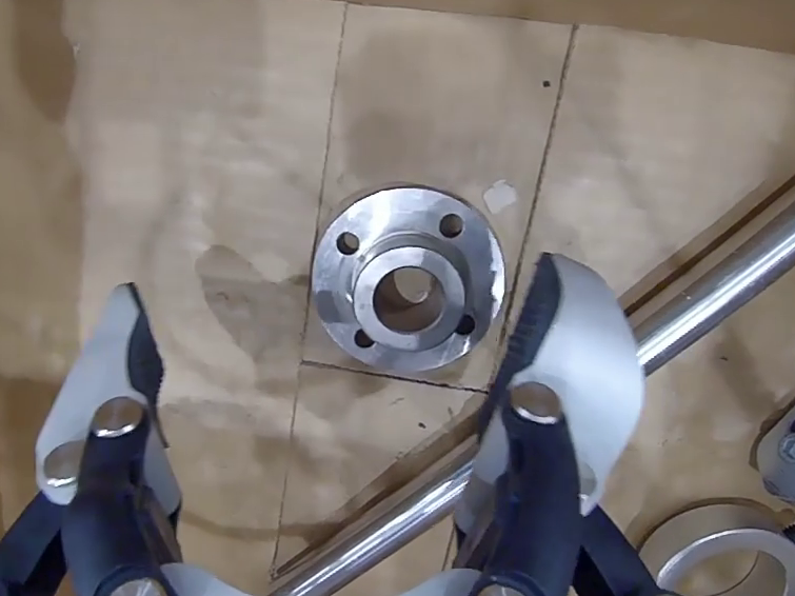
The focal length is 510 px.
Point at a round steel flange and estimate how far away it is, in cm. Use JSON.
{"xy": [410, 273], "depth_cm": 15.8}
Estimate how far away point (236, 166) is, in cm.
15.4
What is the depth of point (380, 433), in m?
0.172
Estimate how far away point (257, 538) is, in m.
0.191
